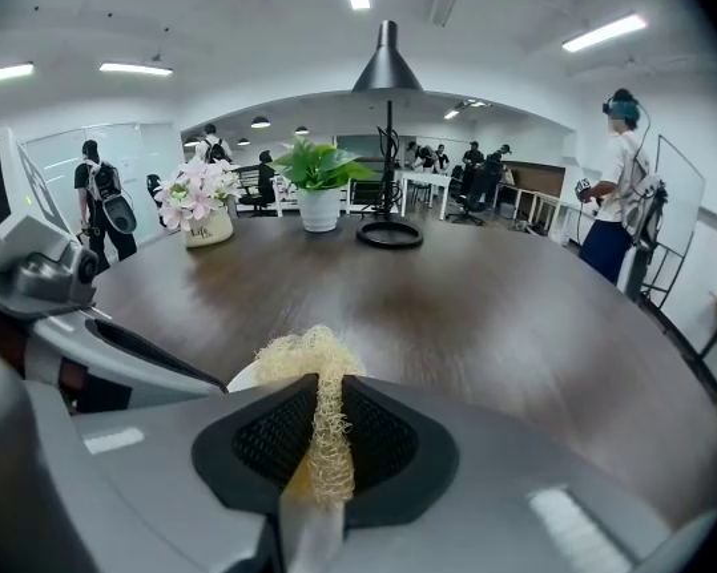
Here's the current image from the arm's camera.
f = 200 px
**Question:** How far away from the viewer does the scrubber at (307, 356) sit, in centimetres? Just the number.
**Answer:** 12.0

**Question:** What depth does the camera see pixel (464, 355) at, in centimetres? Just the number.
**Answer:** 16.7

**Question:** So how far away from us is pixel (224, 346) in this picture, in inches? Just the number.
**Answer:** 6.2

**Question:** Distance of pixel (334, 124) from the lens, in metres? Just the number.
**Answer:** 3.515

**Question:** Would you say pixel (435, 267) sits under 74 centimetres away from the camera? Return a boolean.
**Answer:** true

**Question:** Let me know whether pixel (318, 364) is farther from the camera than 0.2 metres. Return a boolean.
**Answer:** false

